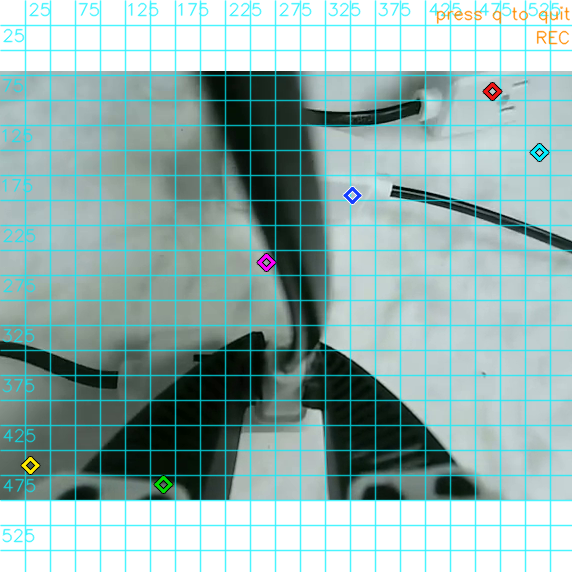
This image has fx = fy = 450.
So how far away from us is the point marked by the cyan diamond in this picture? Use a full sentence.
The camera is separated from the point marked by the cyan diamond by 18.1 cm.
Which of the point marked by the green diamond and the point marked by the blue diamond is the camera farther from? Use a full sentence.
Of the point marked by the green diamond and the point marked by the blue diamond, the more remote from the camera is the point marked by the blue diamond.
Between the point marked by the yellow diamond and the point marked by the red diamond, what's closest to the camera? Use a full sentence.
Measured from the camera, the closer of the point marked by the yellow diamond and the point marked by the red diamond is the point marked by the yellow diamond.
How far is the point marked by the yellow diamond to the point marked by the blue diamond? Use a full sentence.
Going straight from the point marked by the yellow diamond to the point marked by the blue diamond covers 13.4 cm.
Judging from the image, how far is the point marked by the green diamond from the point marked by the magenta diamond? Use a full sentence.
Between the point marked by the green diamond and the point marked by the magenta diamond, the distance is 9.5 cm.
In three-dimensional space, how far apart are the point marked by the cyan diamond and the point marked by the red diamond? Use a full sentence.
From the point marked by the cyan diamond to the point marked by the red diamond it is 3.5 cm.
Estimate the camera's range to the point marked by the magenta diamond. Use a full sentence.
The camera sees the point marked by the magenta diamond at a depth of 16.0 cm.
